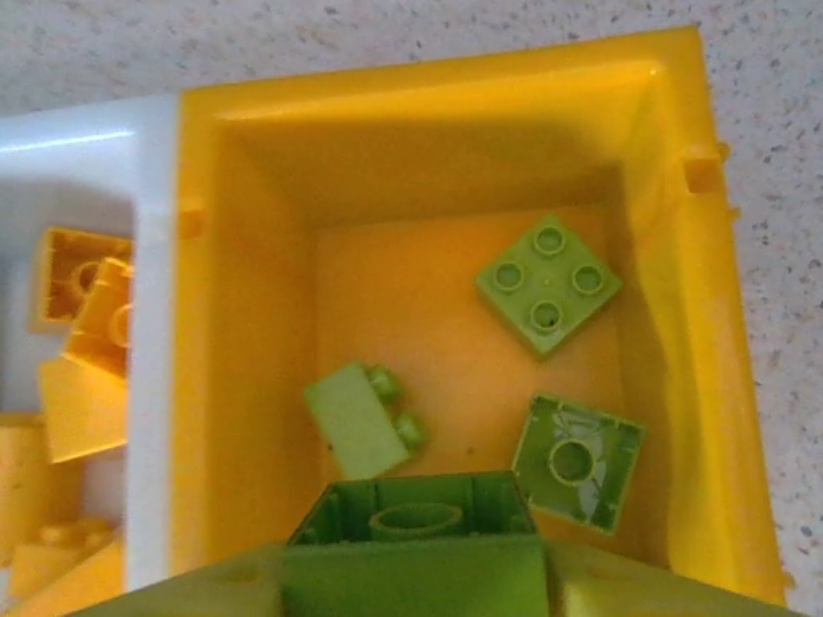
Move the end effector until it points at the lime green lego at pixel (547, 285) — how far in each direction, sideways and vertical?
A. right: 3.8 centimeters / up: 0.5 centimeters B. left: 3.8 centimeters / up: 0.5 centimeters
A. right: 3.8 centimeters / up: 0.5 centimeters

How much more forward travel do the fingers need to be level with the yellow bin at pixel (348, 201)?
A. 18.2 centimeters B. 26.4 centimeters C. 12.6 centimeters D. 38.2 centimeters
C. 12.6 centimeters

Do we move right or left to line up with the yellow bin at pixel (348, 201)?
A. left B. right
A. left

How far do the arm's fingertips sit from the green brick at pixel (415, 587)?
A. 4.6 centimeters B. 1.8 centimeters C. 2.9 centimeters D. 7.4 centimeters
B. 1.8 centimeters

Robot, how far up or down in your own frame do you need to shift to line up with the yellow bin at pixel (348, 201)?
A. down: 2.4 centimeters B. up: 2.4 centimeters
B. up: 2.4 centimeters

